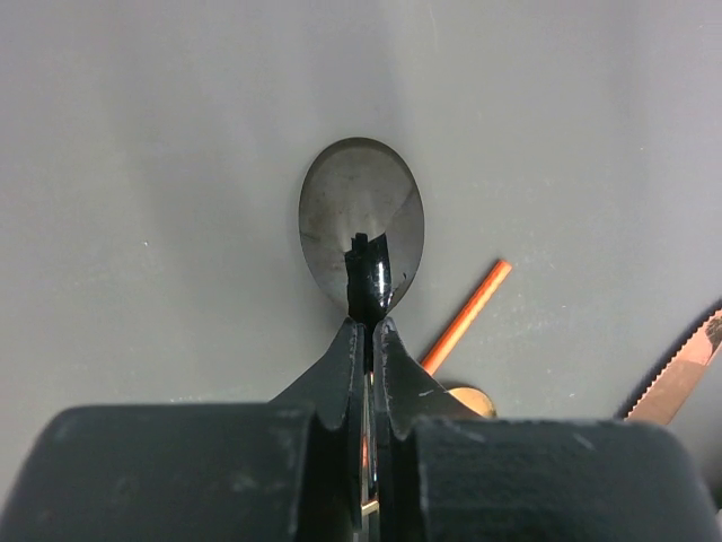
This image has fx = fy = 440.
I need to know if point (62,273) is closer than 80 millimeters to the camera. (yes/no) no
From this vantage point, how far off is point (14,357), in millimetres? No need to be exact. 137
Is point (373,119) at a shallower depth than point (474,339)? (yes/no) yes
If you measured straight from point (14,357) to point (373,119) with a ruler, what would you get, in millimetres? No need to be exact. 135
